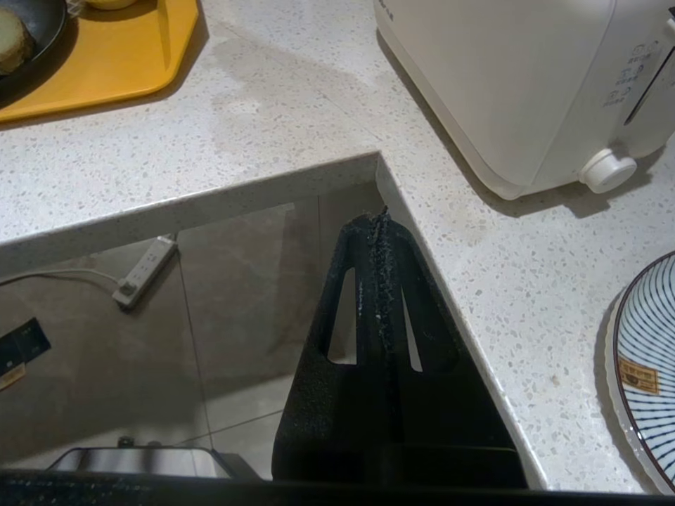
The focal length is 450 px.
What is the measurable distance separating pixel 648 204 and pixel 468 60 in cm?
17.4

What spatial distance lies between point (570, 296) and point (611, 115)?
0.111 metres

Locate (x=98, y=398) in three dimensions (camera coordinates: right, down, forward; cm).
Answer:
(-57.5, 35.1, 107.6)

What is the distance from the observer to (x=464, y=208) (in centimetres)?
32.4

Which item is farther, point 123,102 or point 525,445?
point 123,102

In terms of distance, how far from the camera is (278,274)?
1266mm

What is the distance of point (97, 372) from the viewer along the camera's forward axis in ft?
3.637

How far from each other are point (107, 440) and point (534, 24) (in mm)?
1157

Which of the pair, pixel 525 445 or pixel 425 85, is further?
pixel 425 85

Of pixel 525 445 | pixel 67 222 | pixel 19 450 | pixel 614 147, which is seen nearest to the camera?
pixel 525 445

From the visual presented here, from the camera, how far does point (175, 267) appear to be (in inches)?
49.97

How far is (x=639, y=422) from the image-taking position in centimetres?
24.4

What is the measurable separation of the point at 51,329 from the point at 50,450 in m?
0.307

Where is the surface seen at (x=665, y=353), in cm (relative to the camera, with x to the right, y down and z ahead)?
(19.0, 5.8, 26.4)

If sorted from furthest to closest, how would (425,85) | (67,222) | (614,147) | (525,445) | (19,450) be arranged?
(19,450) > (425,85) > (67,222) > (614,147) > (525,445)

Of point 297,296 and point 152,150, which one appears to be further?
point 297,296

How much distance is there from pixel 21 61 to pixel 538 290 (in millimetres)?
427

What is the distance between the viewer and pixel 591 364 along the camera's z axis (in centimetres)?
27.0

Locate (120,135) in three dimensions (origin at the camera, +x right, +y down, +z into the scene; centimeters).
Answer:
(-16.9, -9.1, 34.9)

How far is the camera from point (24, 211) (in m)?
0.313

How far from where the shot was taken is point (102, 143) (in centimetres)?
34.5

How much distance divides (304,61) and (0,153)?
251mm

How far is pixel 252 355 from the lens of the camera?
113.9 cm
